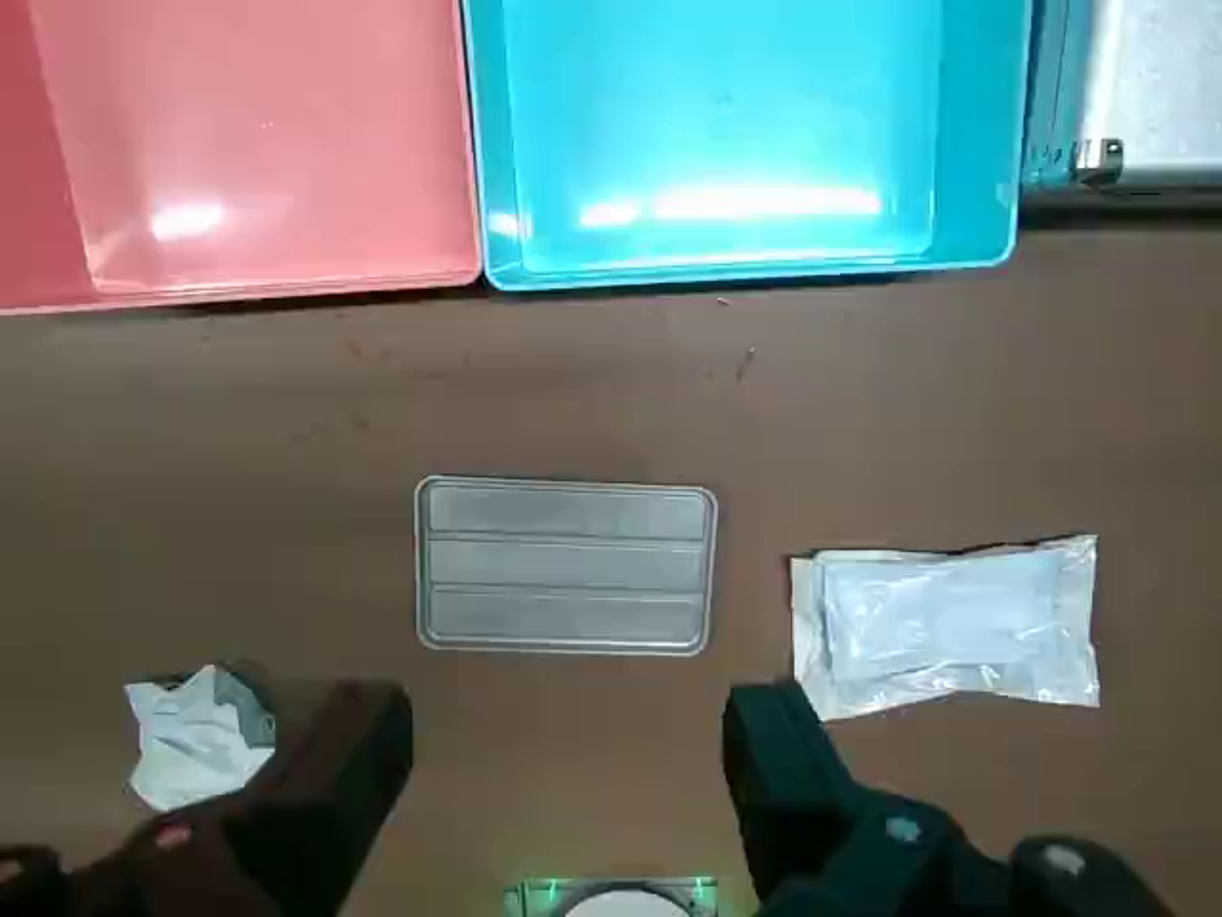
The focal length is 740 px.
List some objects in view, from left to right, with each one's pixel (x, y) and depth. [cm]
pink plastic tray: [153, 151]; 52.3 cm
crumpled white tissue: [201, 738]; 61.0 cm
gray plastic tray: [503, 564]; 59.5 cm
blue plastic tray: [619, 142]; 52.1 cm
white plastic packet: [875, 631]; 58.3 cm
silver metal box: [1125, 96]; 37.3 cm

